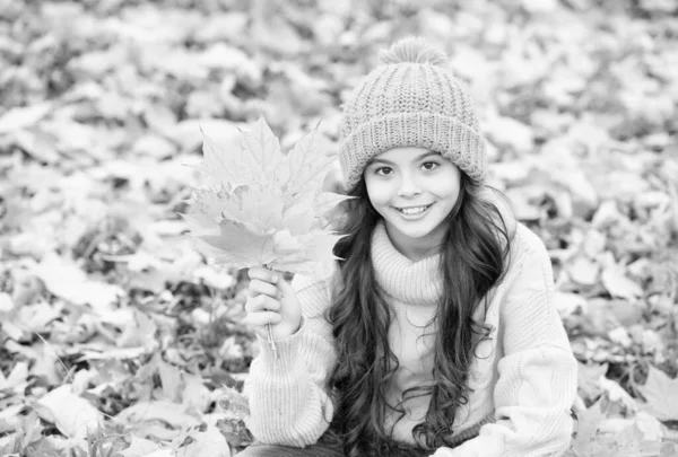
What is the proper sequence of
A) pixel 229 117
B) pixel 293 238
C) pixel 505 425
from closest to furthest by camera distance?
pixel 293 238 → pixel 505 425 → pixel 229 117

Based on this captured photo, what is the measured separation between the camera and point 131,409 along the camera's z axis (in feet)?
7.49

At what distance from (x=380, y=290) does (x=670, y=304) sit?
1116 mm

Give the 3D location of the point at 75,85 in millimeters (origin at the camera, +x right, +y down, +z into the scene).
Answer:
(-1158, -630, 3945)

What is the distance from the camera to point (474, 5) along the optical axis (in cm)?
492

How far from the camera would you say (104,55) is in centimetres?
402

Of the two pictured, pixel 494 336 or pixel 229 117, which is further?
pixel 229 117

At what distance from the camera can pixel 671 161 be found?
3.60 m

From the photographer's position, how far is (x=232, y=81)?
396cm

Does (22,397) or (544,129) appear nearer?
(22,397)

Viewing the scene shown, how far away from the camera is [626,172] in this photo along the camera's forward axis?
353 centimetres

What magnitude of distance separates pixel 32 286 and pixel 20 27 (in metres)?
1.92

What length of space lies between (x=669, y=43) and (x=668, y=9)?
1.71 feet

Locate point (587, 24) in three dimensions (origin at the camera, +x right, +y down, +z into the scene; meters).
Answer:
(1.40, -1.15, 5.07)

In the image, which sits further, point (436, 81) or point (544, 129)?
point (544, 129)

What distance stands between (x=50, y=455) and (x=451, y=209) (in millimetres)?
1075

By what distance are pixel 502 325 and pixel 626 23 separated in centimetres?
361

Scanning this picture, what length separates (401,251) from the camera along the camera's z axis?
215cm

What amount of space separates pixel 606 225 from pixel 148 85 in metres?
1.97

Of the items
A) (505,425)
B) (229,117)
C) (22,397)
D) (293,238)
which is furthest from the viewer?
(229,117)

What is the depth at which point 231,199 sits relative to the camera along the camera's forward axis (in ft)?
5.26

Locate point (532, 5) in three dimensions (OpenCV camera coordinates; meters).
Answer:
(1.06, -1.23, 4.93)

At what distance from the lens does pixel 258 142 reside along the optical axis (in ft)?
5.34
